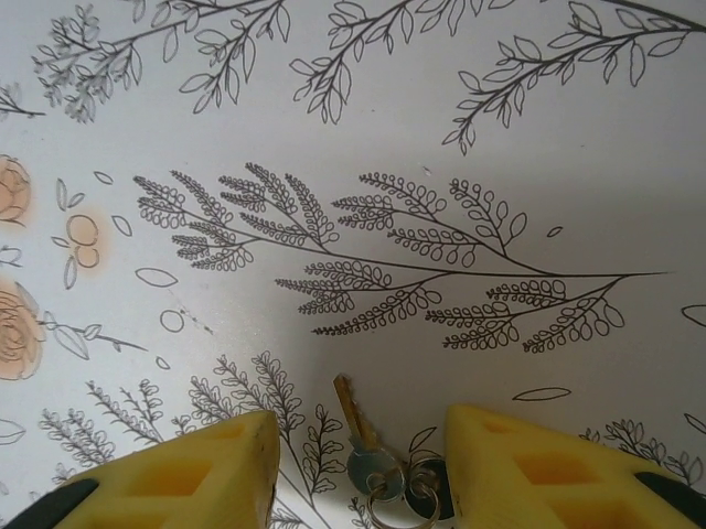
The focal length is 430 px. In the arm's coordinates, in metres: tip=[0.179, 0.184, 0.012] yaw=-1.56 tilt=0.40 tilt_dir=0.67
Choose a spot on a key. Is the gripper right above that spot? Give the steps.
Key: at (376, 471)
Going straight down, the gripper lands at: (365, 420)
Offset right in the image: about 0.003 m
Offset up in the image: about -0.012 m
Image right, in the arm's axes = (cos(yaw), sin(yaw)) = (cos(-1.56), sin(-1.56)) = (0.011, -1.000)
Image up, in the arm's axes = (-sin(yaw), cos(yaw)) = (1.000, 0.011)
Move = offset right * image right + offset up * image up = 0.003 * (0.011, -1.000) + (-0.012) * (1.000, 0.011) = (-0.012, -0.003) m
Target = tip + move = (0.179, 0.184) + (-0.012, -0.003) = (0.167, 0.181) m
Length of the move = sqrt((-0.012)^2 + (-0.003)^2) = 0.012 m
Lined up (within 0.02 m)? 0.012 < 0.02, so yes
